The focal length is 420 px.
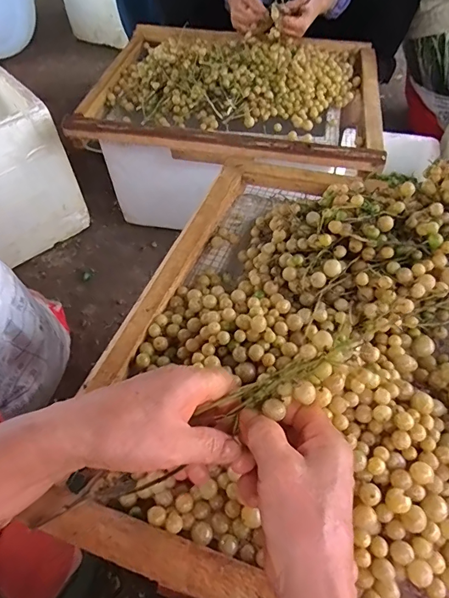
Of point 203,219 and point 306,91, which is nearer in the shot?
point 203,219

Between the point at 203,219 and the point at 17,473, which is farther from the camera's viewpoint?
the point at 203,219

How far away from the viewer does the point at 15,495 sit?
9.57 inches

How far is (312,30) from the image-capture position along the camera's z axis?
1161 mm

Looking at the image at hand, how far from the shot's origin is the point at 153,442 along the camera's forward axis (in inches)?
9.46

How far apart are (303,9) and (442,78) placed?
0.425 meters

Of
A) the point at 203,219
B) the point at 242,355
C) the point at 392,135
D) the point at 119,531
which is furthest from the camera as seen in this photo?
the point at 392,135

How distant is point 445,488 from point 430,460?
0.94 inches

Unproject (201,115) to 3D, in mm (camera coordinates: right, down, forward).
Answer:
(-46, -368, 850)

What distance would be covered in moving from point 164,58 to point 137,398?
2.952 feet

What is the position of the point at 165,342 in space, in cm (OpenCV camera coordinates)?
(-5.8, 4.2, 41.7)

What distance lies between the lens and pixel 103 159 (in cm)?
99.3

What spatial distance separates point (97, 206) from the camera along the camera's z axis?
1.059 metres

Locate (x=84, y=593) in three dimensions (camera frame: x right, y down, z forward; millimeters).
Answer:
(-204, 429, 618)

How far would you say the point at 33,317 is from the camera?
1.859 ft

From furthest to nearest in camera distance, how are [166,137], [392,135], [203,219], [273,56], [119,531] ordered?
[392,135] > [273,56] > [166,137] > [203,219] > [119,531]

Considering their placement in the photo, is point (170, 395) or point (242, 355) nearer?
point (170, 395)

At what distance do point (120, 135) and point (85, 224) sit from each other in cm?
23.9

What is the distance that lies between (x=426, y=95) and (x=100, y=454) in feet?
4.173

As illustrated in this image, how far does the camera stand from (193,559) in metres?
0.301

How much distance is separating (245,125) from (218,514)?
0.729 meters

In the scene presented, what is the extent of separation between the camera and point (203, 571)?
296 millimetres

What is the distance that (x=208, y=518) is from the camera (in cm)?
32.7
